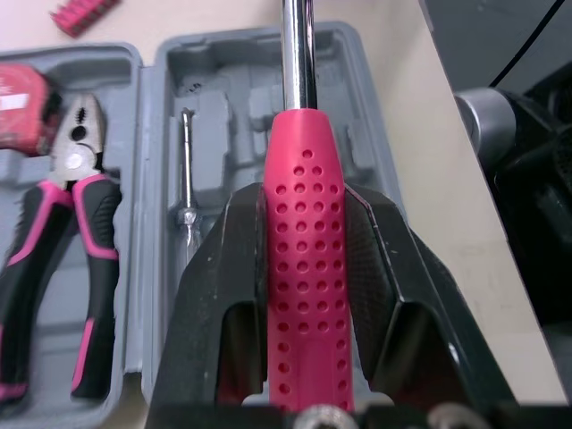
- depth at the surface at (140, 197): 17 cm
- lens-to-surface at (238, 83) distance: 21 cm
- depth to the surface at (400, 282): 6 cm
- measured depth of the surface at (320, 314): 8 cm
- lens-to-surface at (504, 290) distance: 16 cm
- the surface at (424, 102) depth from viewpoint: 21 cm
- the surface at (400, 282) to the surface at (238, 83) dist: 19 cm
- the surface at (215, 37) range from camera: 20 cm
